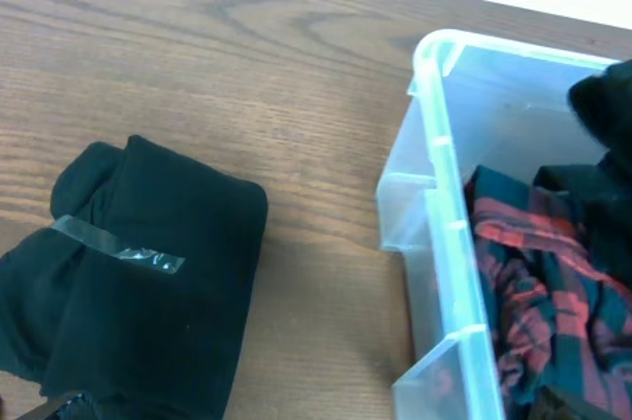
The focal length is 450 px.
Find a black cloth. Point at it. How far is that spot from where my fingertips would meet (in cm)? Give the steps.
Where the fingertips would meet: pixel (299, 411), depth ~ 9.5 cm
Black cloth: pixel (116, 328), depth ~ 24.4 cm
Ahead = object depth - fingertip depth = 24.4 - 9.5 = 14.9 cm
Right of the fingertips ~ -10.1 cm
Down from the fingertips ~ 0.8 cm
Straight-line distance = sqrt(ahead**2 + right**2 + down**2) = sqrt(14.9**2 + (-10.1)**2 + 0.8**2) = 18.0 cm
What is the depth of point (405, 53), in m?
0.47
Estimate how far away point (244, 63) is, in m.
0.42
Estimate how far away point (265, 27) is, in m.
0.44
